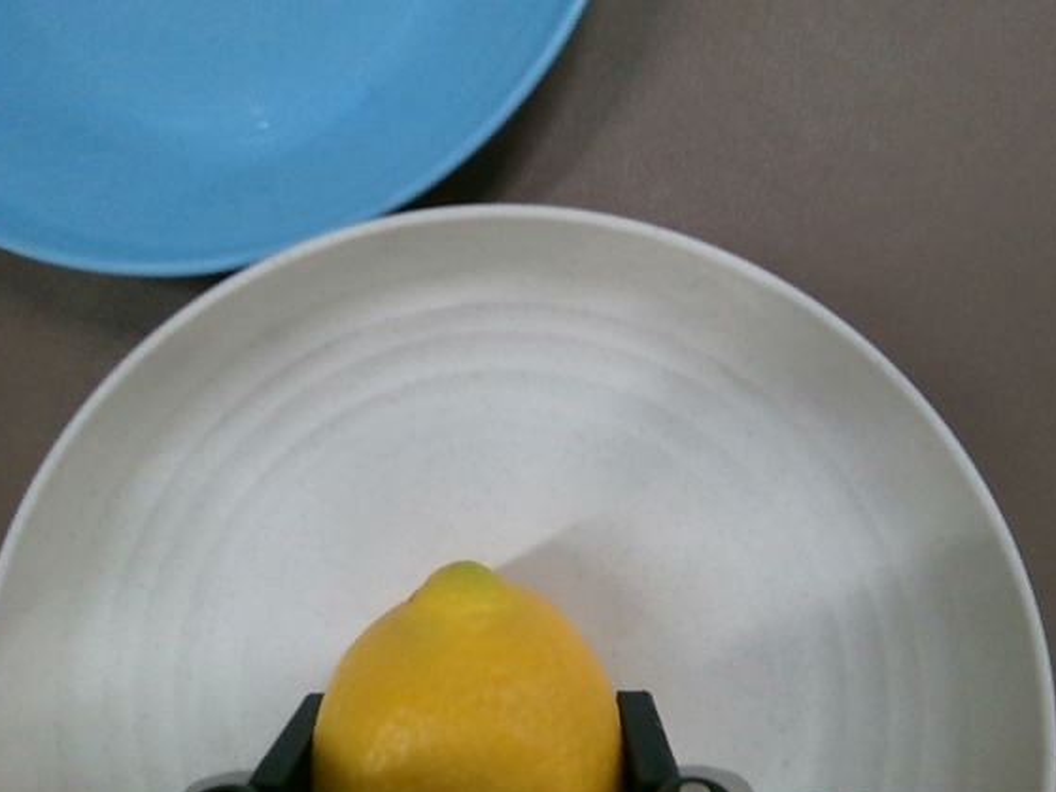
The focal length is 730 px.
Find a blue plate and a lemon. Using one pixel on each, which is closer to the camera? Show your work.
Blue plate: at (133, 137), depth ≈ 17.0 cm
Lemon: at (469, 738), depth ≈ 11.8 cm
Compare the depths: 11.8 < 17.0
Closer: lemon
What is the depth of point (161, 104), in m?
0.171
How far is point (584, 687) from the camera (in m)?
0.131
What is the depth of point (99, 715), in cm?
16.2
